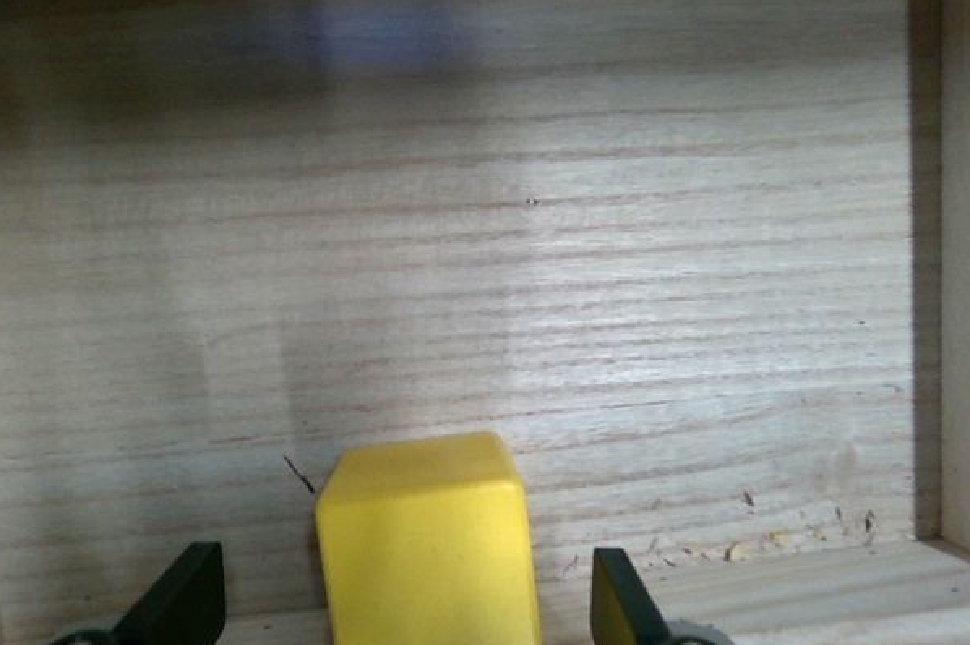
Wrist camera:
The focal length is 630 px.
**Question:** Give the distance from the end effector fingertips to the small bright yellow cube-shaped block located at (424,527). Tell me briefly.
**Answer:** Roughly 2.4 centimeters.

